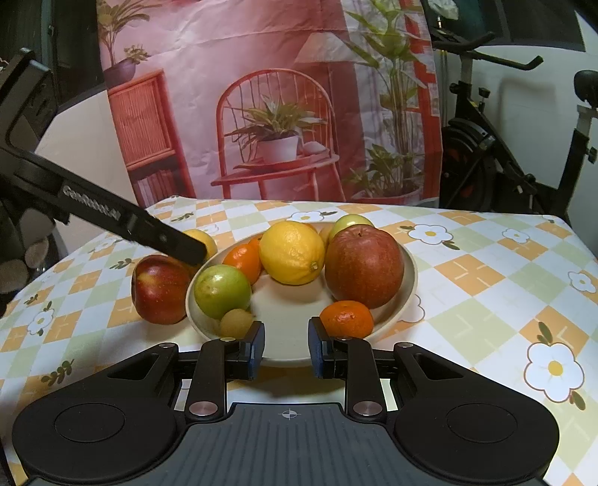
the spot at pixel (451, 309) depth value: 19.4cm
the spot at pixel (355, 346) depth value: 9.3cm
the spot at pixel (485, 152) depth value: 84.5cm
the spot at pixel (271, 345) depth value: 19.8cm
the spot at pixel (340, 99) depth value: 85.6cm
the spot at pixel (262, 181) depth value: 94.1cm
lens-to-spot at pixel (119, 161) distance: 103.3cm
